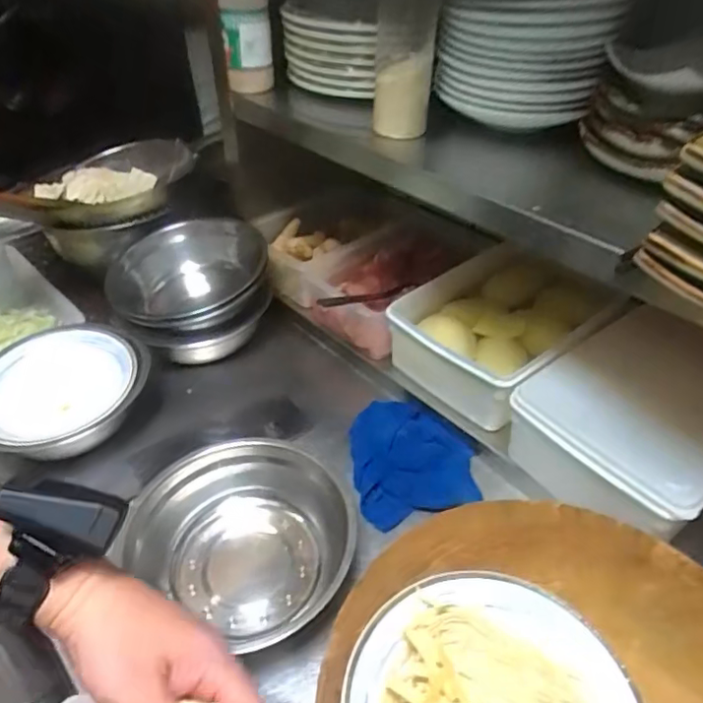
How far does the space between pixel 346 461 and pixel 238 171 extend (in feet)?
1.725

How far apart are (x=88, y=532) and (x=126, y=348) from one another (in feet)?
1.616

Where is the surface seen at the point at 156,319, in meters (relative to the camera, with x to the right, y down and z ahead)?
(-0.263, -0.043, 0.787)

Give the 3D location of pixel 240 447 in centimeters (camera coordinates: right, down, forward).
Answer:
(-12.6, 10.9, 66.2)

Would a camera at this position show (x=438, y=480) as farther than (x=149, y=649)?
Yes

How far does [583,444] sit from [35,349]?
681 mm

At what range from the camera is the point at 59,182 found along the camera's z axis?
3.240 feet

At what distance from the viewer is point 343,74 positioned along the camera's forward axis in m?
0.742

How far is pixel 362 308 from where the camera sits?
0.781m

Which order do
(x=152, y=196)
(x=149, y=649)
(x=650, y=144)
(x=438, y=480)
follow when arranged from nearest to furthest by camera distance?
(x=149, y=649), (x=650, y=144), (x=438, y=480), (x=152, y=196)

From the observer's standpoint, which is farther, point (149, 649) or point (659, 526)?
point (659, 526)

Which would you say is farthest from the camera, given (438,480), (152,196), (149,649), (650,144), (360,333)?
(152,196)

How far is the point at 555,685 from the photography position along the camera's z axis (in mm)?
391

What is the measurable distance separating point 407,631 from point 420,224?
2.309 ft

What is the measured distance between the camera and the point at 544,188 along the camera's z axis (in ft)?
2.052

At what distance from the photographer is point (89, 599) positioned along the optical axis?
1.138ft

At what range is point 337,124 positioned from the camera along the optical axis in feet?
2.583

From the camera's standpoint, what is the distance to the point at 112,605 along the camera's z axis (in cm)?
34.8

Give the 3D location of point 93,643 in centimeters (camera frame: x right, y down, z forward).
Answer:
(-14.7, 16.6, 33.3)

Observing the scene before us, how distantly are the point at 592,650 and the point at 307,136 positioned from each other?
1.965ft

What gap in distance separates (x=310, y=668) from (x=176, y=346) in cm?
44.8

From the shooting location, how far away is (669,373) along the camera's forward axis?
64.8 cm

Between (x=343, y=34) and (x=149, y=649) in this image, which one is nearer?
(x=149, y=649)
